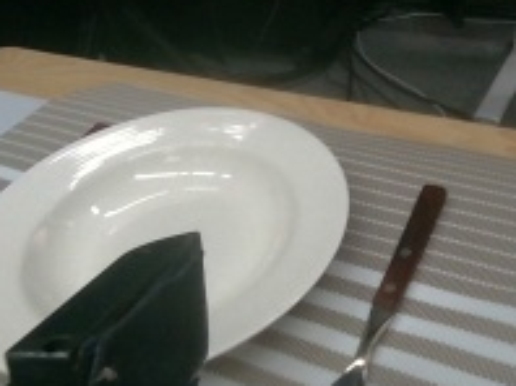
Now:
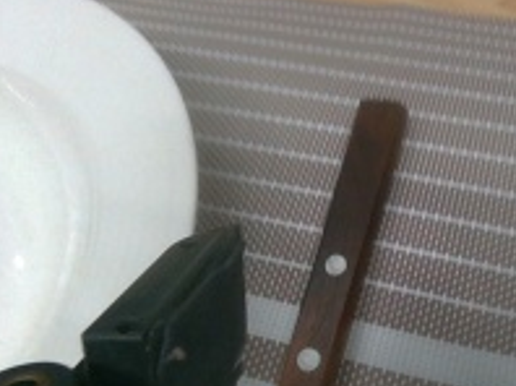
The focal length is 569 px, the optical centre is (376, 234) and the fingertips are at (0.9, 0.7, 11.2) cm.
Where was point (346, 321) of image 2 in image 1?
[407, 280]
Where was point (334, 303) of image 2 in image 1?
[402, 270]
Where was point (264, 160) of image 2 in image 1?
[371, 210]
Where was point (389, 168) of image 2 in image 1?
[435, 218]
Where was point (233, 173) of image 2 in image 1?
[354, 214]
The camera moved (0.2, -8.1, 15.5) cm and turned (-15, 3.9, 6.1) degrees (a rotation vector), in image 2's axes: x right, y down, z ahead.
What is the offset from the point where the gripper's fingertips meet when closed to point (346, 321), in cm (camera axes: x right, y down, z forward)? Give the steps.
Same point in image 1: (407, 280)
Lens distortion: small
Corrected for the turn = (407, 280) rotated by (15, -3.9, -6.1) degrees = (365, 129)
Parallax in y = 129 - 321 = -192 px
Pixels from centre = 129 - 234 = -105 px
Depth = (focal length × move down - pixels from centre × move ahead) / parallax = (569 × (-8.1) - (-105) × 15.5) / (-192) = (-4608.9 - (-1627.5)) / (-192) = -2981.4 / (-192) = 15.5 cm
Right of the camera = (x - centre x) × depth / focal length = (346 - 376) × 15.5 / 569 = -0.8 cm
Down from the camera = (y - centre y) × depth / focal length = (321 - 234) × 15.5 / 569 = 2.4 cm
From the fingertips = (right, down, depth) - fingertips = (-0.8, 2.4, 15.5) - (0.9, 0.7, 11.2) = (-1.7, 1.7, 4.3) cm
Between the fingers? no
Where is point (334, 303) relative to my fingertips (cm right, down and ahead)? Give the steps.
Same point in image 1: (402, 270)
Lens distortion: small
Corrected for the turn = (402, 270) rotated by (15, -3.9, -6.1) degrees = (359, 119)
Parallax in y = 119 - 303 = -184 px
Pixels from centre = 119 - 234 = -115 px
Depth = (focal length × move down - pixels from centre × move ahead) / parallax = (569 × (-8.1) - (-115) × 15.5) / (-184) = (-4608.9 - (-1782.5)) / (-184) = -2826.4 / (-184) = 15.4 cm
Right of the camera = (x - centre x) × depth / focal length = (334 - 376) × 15.4 / 569 = -1.1 cm
Down from the camera = (y - centre y) × depth / focal length = (303 - 234) × 15.4 / 569 = 1.9 cm
From the fingertips = (right, down, depth) - fingertips = (-1.1, 1.9, 15.4) - (0.9, 0.7, 11.2) = (-2.0, 1.2, 4.2) cm
Between the fingers? no
